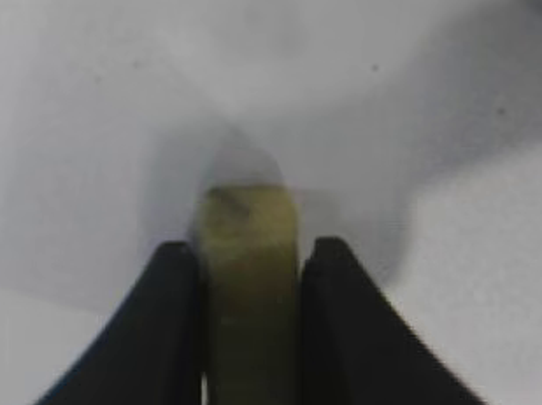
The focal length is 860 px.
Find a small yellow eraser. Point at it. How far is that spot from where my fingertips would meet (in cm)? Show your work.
Where the fingertips would meet: at (244, 266), depth ≈ 12.1 cm
Small yellow eraser: at (249, 312), depth ≈ 10.7 cm
Ahead = object depth - fingertip depth = 10.7 - 12.1 = -1.4 cm
Right of the fingertips ≈ 0.1 cm
Down from the fingertips ≈ 0.3 cm
Total distance = √(ahead² + right² + down²) = √((-1.4)² + 0.1² + 0.3²) = 1.4 cm
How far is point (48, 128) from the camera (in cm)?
12.4
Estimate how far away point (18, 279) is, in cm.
12.8
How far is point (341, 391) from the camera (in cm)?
8.3
